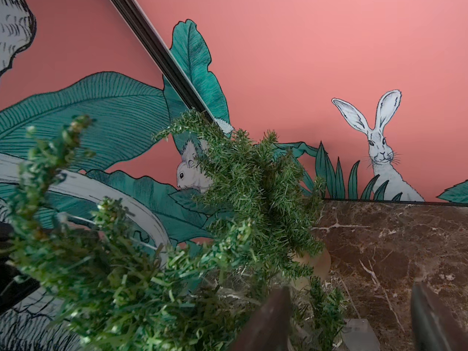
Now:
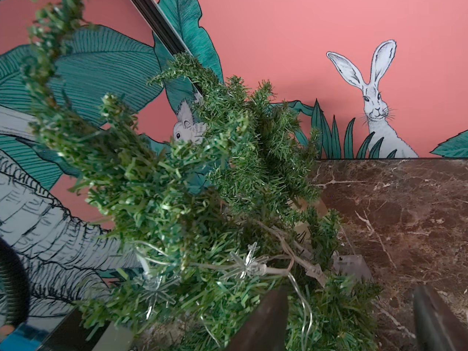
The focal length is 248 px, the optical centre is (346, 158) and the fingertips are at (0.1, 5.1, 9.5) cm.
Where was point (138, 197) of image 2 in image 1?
[126, 323]
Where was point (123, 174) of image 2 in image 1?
[111, 298]
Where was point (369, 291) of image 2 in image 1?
out of view
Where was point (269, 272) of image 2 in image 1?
out of view
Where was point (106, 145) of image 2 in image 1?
[96, 263]
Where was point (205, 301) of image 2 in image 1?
out of view
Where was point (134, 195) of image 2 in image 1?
[121, 321]
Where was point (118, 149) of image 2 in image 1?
[108, 267]
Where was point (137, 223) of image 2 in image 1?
[122, 350]
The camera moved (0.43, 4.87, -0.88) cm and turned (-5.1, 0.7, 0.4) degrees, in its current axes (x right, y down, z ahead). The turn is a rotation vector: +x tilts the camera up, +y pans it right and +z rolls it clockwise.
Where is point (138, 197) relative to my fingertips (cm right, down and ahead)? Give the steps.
In image 1: (126, 323)
Lens distortion: small
With the camera's turn undone = (126, 323) rotated by (5.1, -0.7, -0.4) degrees = (133, 296)
Disparity in y = 296 - 197 = 99 px
Pixels from centre = 296 - 158 = 138 px
Depth = (focal length · move down - pixels from centre · move ahead) / disparity = (248 · 4.87 - 138 · (-0.88)) / 99 = (1207.76 - (-121.44)) / 99 = 1329.2 / 99 = 13.4 cm
Right of the camera ≈ -11.2 cm
Down from the camera ≈ 1.9 cm
From the fingertips = (right, down, depth) - fingertips = (-11.2, 1.9, 13.4) - (0.1, 5.1, 9.5) = (-11.3, -3.2, 3.9) cm
If I closed now, would that point be between the fingertips? no
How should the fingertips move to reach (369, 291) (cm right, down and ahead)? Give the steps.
In image 1: out of view, so can't triangulate
Estimated depth ≈ 31.5 cm
Right of the camera ≈ 2.9 cm
Down from the camera ≈ 15.7 cm
From the fingertips = (right, down, depth) - fingertips = (2.9, 15.7, 31.5) - (0.1, 5.1, 9.5) = (2.8, 10.6, 22.0) cm
If I closed now, would that point be between the fingertips? no
